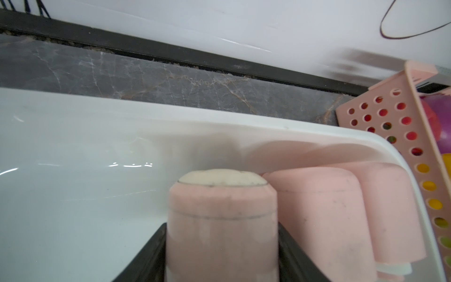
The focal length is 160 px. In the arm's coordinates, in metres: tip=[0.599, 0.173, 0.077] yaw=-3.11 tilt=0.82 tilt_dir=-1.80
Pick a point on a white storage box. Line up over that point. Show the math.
White storage box: pixel (73, 171)
Going straight down, the gripper lands at: (221, 230)
Error right in the image ≈ -0.105 m
Error up in the image ≈ 0.033 m
Image right, in the arm's axes = (cos(yaw), sin(yaw)) = (cos(-3.11), sin(-3.11)) = (-1.000, -0.032)
Image up, in the arm's axes = (-sin(yaw), cos(yaw)) = (0.032, -1.000)
Move = error right × image right + error up × image up = -0.105 × (-1.000, -0.032) + 0.033 × (0.032, -1.000) = (0.106, -0.030) m
Target = tip + move = (0.599, 0.173) + (0.106, -0.030) = (0.705, 0.143) m
Distance to move = √(0.106² + (-0.030)²) = 0.110 m
Lined up already (within 0.02 m)? 0.110 ≥ 0.02, so no
